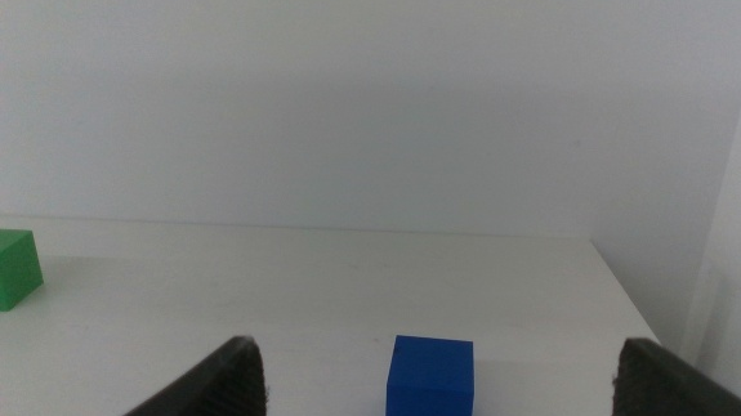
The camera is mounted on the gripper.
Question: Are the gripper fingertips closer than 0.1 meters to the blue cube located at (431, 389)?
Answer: No

